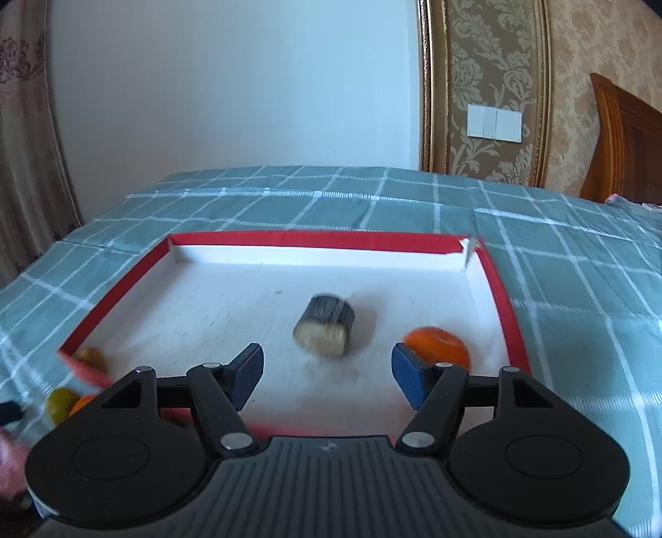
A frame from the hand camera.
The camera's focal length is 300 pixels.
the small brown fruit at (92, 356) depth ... 18 centimeters
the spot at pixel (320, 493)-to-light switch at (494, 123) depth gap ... 62 centimeters
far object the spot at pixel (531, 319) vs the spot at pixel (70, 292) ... the spot at pixel (70, 292)
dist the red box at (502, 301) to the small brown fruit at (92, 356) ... 30 centimeters
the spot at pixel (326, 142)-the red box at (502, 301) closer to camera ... the red box at (502, 301)
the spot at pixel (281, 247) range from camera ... 29 centimeters
